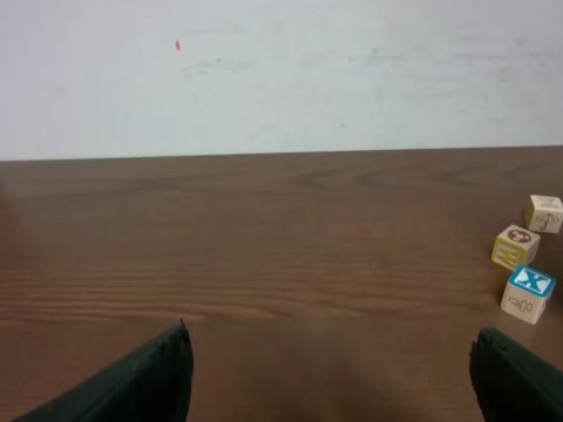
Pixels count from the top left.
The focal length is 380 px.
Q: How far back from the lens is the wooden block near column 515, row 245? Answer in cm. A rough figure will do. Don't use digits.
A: thirty-four centimetres
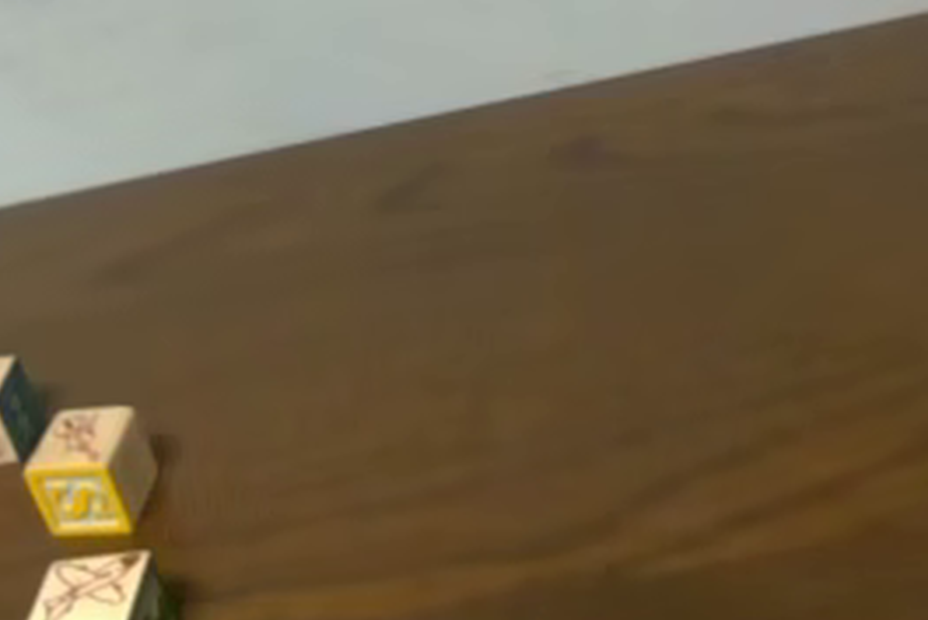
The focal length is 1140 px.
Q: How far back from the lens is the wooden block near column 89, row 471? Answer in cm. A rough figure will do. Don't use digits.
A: thirty-seven centimetres
